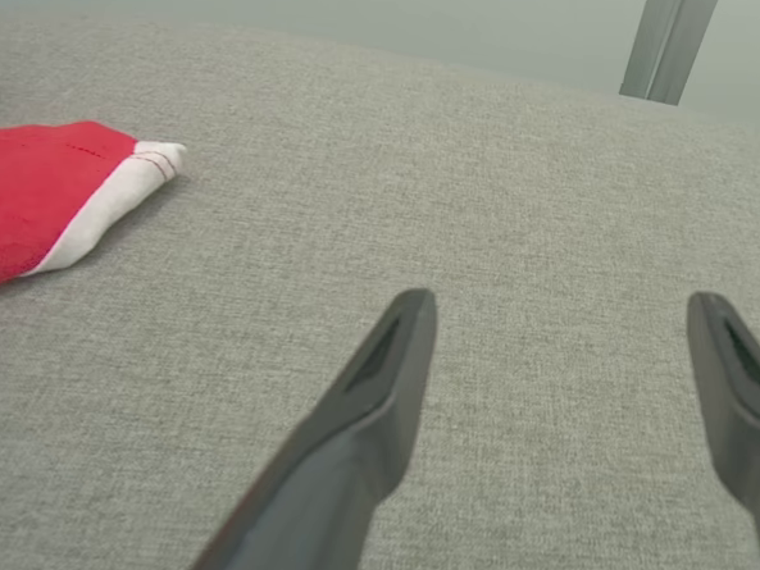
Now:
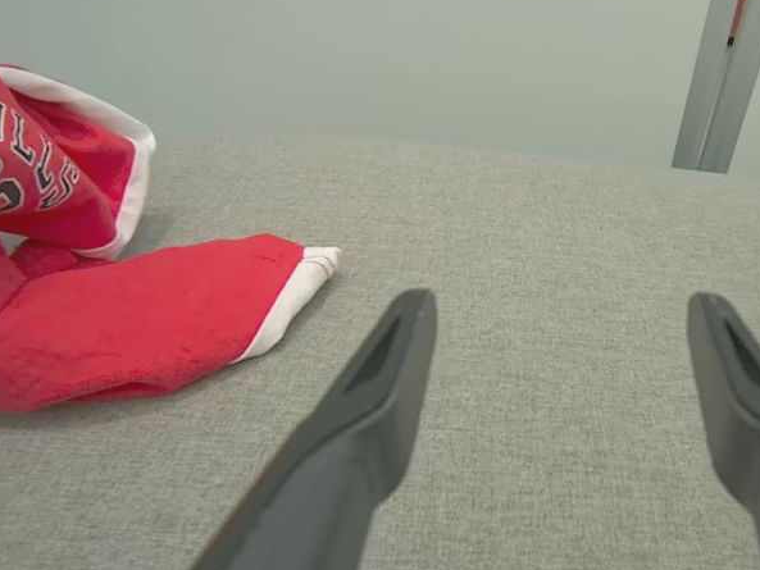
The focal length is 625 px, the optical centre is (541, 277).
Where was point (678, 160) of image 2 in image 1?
[628, 84]
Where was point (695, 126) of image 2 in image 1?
[647, 49]
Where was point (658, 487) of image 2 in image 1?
[532, 449]
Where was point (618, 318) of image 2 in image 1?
[517, 250]
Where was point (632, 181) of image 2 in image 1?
[561, 101]
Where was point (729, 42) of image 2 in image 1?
out of view
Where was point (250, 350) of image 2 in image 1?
[48, 261]
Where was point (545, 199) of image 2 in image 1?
[457, 111]
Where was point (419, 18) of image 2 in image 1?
out of view
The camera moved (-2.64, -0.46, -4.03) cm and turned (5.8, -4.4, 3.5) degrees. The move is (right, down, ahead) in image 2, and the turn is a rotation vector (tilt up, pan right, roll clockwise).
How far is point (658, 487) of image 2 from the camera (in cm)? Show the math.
Same point in image 1: (532, 449)
Lens distortion: small
Corrected for the turn = (532, 449) rotated by (-5.8, 4.4, -3.5) degrees = (593, 519)
Parallax in x = 593 − 658 = -65 px
Pixels from centre = 593 − 541 = 52 px
Depth = (focal length × move right − pixels from centre × move ahead) / parallax = (625 × (-2.64) − 52 × (-4.03)) / (-65) = (-1650 − (-209.56)) / (-65) = -1440.44 / (-65) = 22.2 cm
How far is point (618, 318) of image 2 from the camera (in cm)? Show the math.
Same point in image 1: (517, 250)
Lens distortion: small
Corrected for the turn = (517, 250) rotated by (-5.8, 4.4, -3.5) degrees = (565, 313)
Parallax in x = 565 − 618 = -53 px
Pixels from centre = 565 − 541 = 24 px
Depth = (focal length × move right − pixels from centre × move ahead) / parallax = (625 × (-2.64) − 24 × (-4.03)) / (-53) = (-1650 − (-96.72)) / (-53) = -1553.28 / (-53) = 29.3 cm
